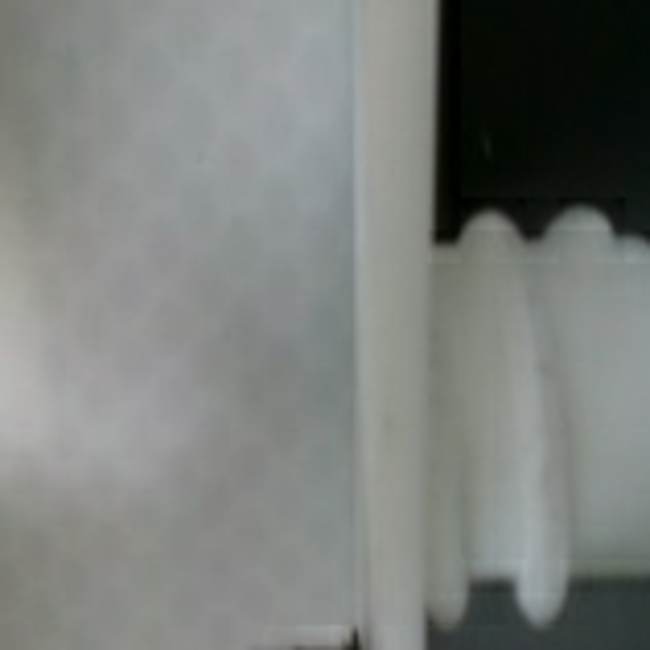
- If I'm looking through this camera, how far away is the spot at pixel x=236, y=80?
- about 0.100 m
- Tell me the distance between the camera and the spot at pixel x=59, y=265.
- about 0.105 m
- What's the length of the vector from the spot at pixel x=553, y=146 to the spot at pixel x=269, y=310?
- about 0.046 m
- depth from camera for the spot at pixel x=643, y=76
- about 0.092 m
